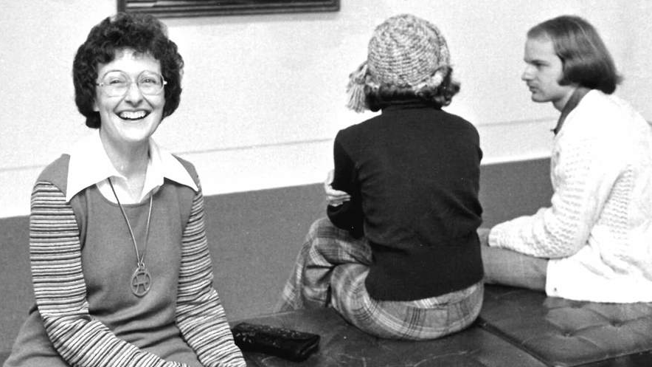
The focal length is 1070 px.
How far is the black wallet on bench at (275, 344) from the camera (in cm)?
417.6
